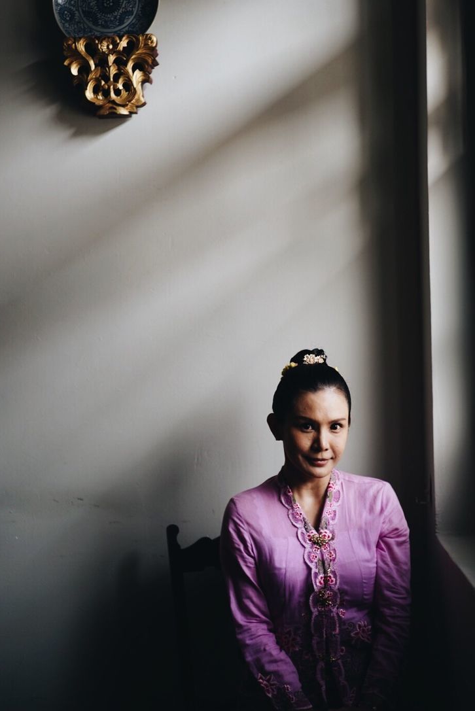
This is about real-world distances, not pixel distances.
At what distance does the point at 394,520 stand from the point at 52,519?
3.15 ft

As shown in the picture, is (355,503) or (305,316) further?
(305,316)

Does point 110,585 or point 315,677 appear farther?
point 110,585

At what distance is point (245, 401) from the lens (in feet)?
6.21

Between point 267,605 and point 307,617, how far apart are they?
0.09 m

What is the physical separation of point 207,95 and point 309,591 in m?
1.31

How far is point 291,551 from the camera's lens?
1511mm

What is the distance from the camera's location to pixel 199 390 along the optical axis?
190 centimetres

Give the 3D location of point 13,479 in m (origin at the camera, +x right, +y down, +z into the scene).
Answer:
(-0.63, 0.35, 1.95)

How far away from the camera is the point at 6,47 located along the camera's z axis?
1.91m

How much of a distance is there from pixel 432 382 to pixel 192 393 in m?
0.65

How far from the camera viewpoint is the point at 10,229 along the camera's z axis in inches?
76.0

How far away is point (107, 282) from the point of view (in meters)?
1.91

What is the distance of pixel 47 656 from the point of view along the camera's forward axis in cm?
196

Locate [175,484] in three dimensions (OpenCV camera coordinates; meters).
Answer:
(-0.17, 0.36, 1.92)

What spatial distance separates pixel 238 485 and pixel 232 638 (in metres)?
0.42

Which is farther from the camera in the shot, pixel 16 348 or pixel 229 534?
pixel 16 348

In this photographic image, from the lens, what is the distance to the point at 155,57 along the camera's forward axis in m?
1.84

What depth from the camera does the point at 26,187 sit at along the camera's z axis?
1919 millimetres

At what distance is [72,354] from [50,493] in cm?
40

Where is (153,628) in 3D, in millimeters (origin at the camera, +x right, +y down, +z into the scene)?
(-234, 761, 1931)
